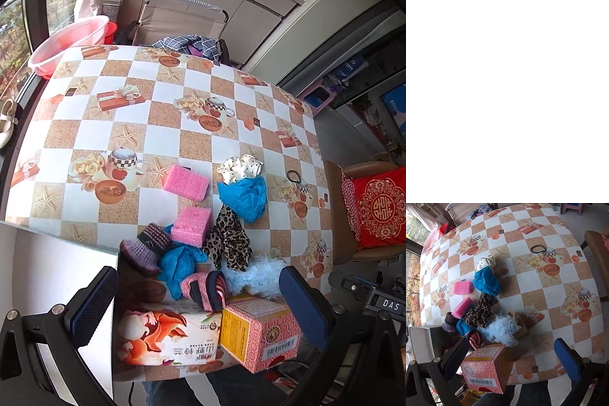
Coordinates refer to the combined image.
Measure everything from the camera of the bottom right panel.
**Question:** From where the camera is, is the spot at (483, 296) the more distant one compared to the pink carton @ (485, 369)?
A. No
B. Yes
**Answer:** B. Yes

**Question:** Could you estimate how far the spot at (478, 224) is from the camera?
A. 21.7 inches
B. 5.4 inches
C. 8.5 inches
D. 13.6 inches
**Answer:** D. 13.6 inches

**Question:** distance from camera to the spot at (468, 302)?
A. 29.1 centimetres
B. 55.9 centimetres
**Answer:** A. 29.1 centimetres

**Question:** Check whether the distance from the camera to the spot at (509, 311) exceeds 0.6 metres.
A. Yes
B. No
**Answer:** B. No

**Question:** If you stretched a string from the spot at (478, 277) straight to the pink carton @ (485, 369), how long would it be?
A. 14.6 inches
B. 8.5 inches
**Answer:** B. 8.5 inches

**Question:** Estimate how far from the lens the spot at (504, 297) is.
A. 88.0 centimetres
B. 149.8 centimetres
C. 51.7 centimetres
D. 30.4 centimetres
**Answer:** D. 30.4 centimetres

